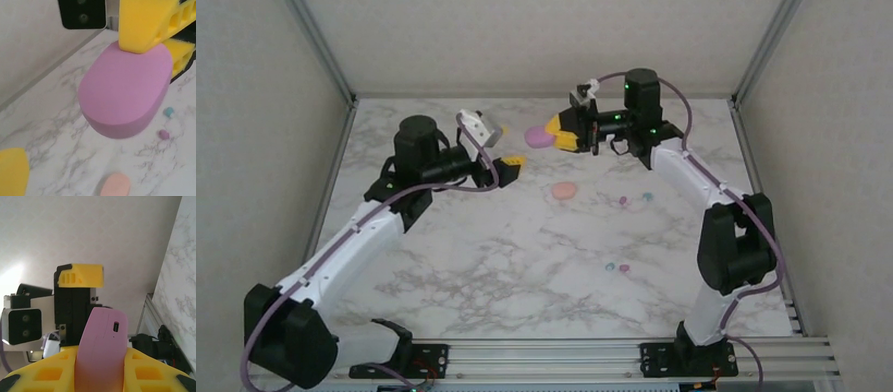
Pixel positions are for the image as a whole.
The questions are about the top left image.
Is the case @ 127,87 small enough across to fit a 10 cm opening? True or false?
true

